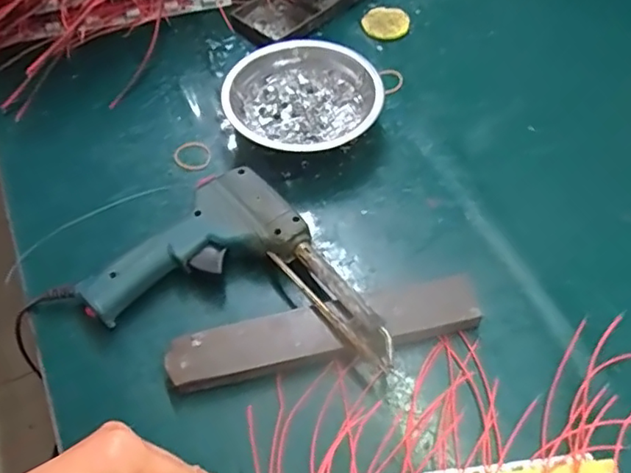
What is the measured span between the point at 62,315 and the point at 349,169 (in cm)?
24.1

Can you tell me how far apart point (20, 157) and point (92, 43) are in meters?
0.15

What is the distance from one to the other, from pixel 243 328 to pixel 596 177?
0.974ft

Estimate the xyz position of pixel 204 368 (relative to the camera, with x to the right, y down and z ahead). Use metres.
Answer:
(-0.069, 0.083, 0.357)

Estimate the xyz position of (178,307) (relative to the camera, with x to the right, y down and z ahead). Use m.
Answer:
(-0.095, 0.050, 0.398)

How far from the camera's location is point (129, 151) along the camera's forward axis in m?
0.48

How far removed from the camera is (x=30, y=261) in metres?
0.43

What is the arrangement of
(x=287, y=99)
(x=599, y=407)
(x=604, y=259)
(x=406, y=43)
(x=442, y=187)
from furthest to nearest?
(x=406, y=43) > (x=287, y=99) > (x=442, y=187) > (x=604, y=259) > (x=599, y=407)

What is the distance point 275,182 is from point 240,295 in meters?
0.10

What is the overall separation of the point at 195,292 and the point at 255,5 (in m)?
0.33

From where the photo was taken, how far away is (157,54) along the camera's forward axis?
0.55 m

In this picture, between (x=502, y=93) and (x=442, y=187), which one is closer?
(x=442, y=187)

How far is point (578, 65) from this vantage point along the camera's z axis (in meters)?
0.52

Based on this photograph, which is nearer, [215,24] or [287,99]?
[287,99]

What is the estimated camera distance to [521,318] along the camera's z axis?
382 millimetres

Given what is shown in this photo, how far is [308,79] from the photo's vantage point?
50.7 centimetres

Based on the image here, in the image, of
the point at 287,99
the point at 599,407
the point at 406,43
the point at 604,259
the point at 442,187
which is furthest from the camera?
the point at 406,43

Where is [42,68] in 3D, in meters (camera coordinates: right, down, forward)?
(-0.247, -0.152, 0.516)

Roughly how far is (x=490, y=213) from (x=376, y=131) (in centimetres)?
12.0

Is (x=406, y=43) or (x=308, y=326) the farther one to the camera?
(x=406, y=43)

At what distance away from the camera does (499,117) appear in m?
0.49

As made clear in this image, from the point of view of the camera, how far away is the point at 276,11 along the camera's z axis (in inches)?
22.74

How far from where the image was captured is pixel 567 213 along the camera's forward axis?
1.411 ft
